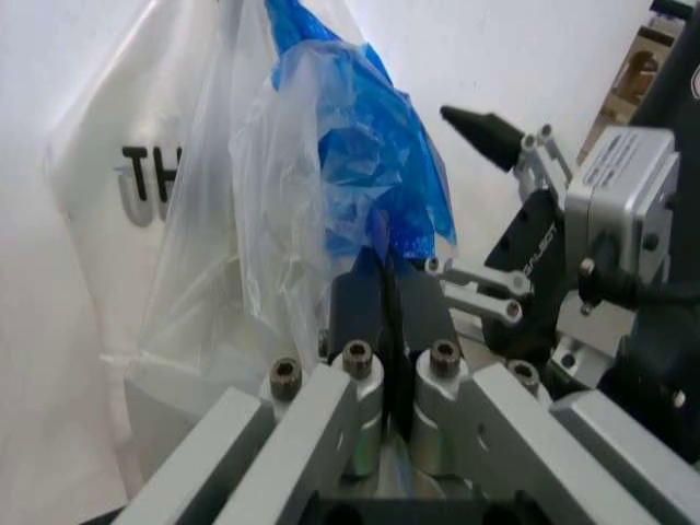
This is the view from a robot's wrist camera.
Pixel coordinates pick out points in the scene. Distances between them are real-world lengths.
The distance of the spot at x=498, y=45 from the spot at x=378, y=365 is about 37.9cm.
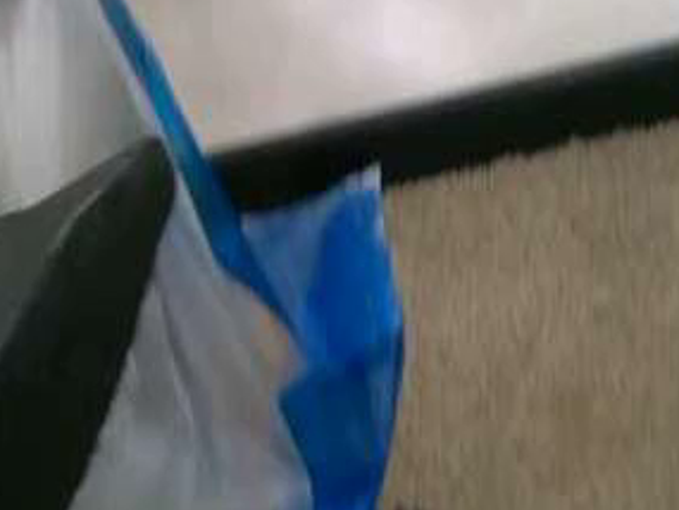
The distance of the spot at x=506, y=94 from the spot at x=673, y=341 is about 16.6cm.
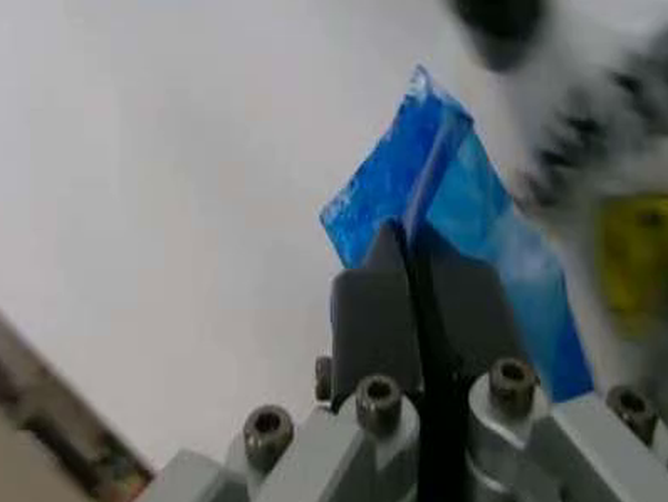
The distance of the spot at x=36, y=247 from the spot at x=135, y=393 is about 20.5cm.
